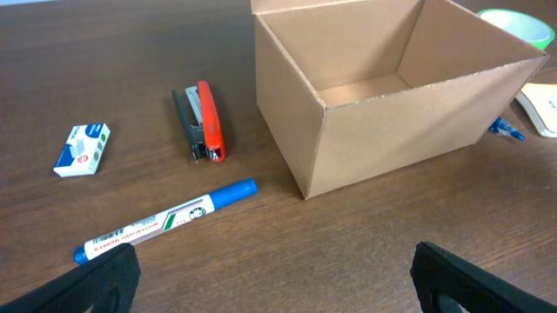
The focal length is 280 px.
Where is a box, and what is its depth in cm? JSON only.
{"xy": [392, 76], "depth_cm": 35.6}
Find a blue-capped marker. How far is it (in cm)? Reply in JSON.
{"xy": [172, 217], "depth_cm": 21.4}
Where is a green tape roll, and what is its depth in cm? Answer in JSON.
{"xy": [520, 24], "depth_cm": 37.5}
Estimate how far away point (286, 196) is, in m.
0.245
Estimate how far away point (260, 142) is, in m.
0.283
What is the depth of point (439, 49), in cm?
29.4
